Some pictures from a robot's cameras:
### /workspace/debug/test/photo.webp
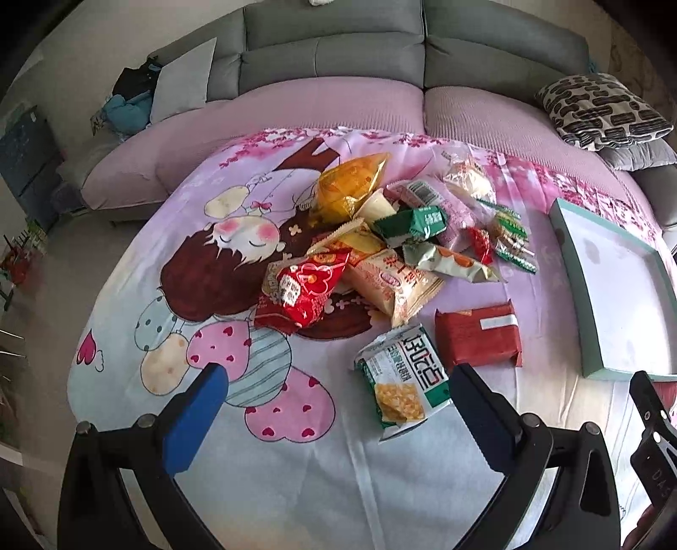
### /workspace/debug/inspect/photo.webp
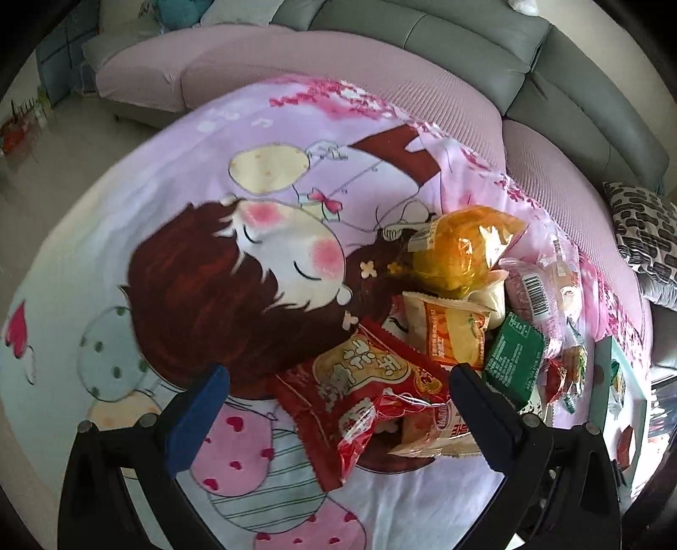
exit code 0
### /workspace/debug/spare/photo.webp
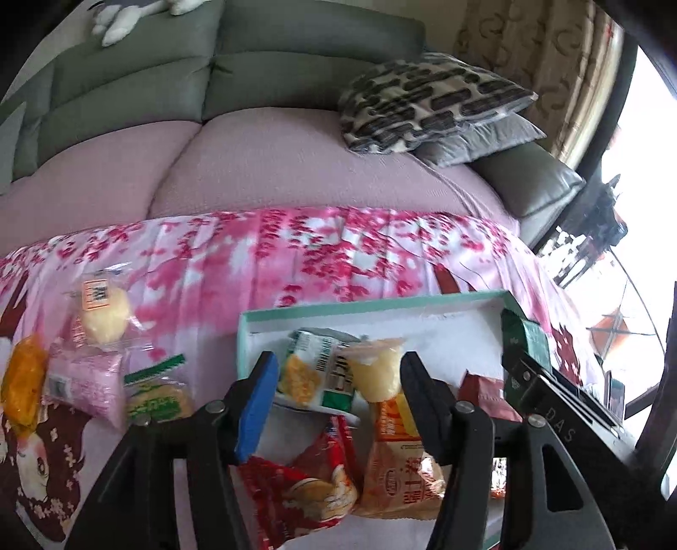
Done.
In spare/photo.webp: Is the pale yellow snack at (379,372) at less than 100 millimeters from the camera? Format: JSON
{"estimate": false}
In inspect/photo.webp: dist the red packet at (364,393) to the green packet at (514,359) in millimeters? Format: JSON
{"estimate_mm": 113}
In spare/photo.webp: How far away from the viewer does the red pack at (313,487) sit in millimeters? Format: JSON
{"estimate_mm": 104}
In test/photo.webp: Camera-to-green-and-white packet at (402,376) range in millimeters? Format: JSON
{"estimate_mm": 163}
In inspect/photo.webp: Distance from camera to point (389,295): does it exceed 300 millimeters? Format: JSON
{"estimate": false}
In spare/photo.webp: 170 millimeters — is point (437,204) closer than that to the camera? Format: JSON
{"estimate": false}
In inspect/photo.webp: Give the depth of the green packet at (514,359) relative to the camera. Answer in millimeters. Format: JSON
{"estimate_mm": 139}
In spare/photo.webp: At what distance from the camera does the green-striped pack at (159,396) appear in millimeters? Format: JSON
{"estimate_mm": 139}
